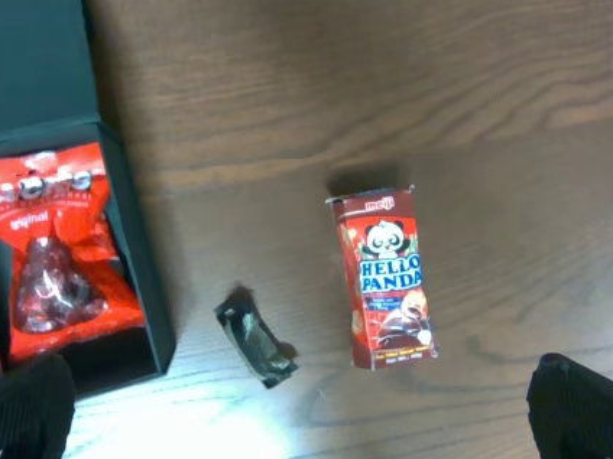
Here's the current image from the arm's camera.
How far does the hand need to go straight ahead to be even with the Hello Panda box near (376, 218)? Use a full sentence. Projected onto the approach axis, the distance from the fingertips to the Hello Panda box near (376, 218) comes to 0.272 m.
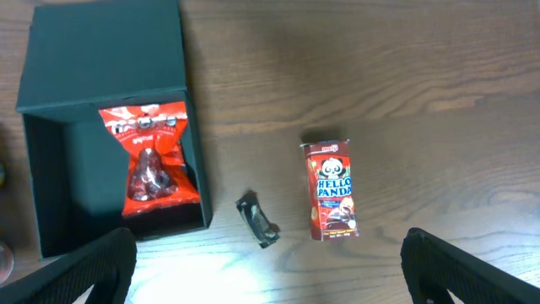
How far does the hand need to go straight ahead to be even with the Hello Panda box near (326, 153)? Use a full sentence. Projected onto the approach axis, the distance from the fingertips to the Hello Panda box near (326, 153) comes to 0.289 m.
